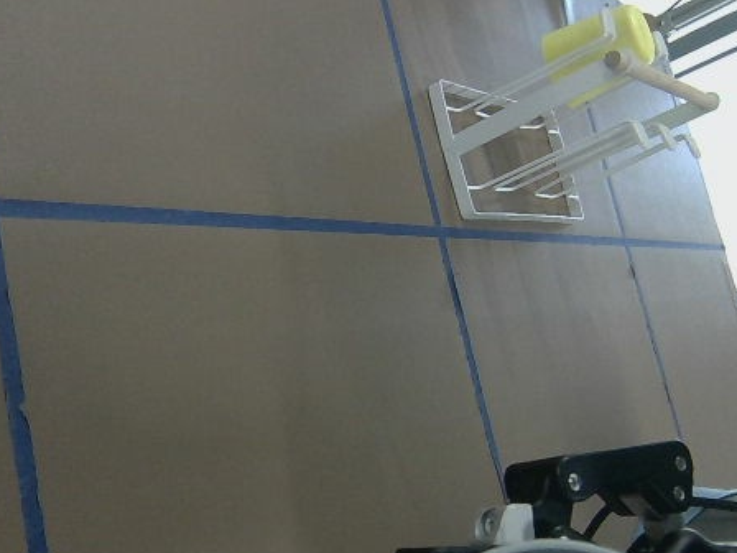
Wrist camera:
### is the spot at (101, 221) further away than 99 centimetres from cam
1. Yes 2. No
2.

